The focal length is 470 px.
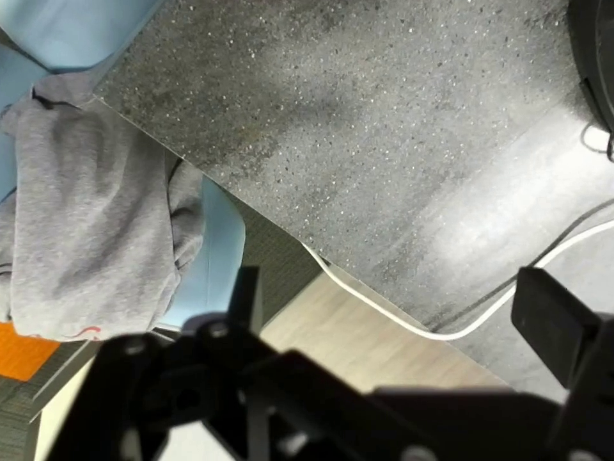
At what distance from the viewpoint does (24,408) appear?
1796 mm

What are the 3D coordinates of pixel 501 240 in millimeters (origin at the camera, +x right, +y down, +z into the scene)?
(265, 14, 649)

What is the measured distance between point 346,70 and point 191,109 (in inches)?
5.83

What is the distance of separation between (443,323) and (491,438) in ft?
2.194

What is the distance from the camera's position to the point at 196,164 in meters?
0.445

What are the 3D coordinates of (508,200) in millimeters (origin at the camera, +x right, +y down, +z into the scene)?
(258, -38, 608)

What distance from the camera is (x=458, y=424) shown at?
3.41 inches

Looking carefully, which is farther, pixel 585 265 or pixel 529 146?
pixel 585 265

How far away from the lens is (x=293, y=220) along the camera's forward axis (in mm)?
518

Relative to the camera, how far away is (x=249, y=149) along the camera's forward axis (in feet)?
1.491

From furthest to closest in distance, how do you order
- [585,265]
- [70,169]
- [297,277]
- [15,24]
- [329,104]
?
[297,277] > [585,265] > [15,24] > [70,169] > [329,104]

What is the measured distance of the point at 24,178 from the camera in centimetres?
49.2

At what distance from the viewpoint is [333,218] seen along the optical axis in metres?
0.534

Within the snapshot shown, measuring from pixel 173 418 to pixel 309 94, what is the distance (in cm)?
37.6

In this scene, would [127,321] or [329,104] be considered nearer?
[329,104]

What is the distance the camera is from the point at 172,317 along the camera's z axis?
63.4 cm

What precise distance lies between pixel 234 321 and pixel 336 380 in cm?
3.9

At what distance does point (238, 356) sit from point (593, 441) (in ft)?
0.218

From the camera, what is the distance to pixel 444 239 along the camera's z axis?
613 millimetres

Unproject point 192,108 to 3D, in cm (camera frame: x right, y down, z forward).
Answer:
(-10.2, -10.8, 41.6)

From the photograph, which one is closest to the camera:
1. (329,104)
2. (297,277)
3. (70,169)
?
(329,104)

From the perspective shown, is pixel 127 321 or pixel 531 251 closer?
pixel 127 321

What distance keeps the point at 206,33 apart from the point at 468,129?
298 millimetres
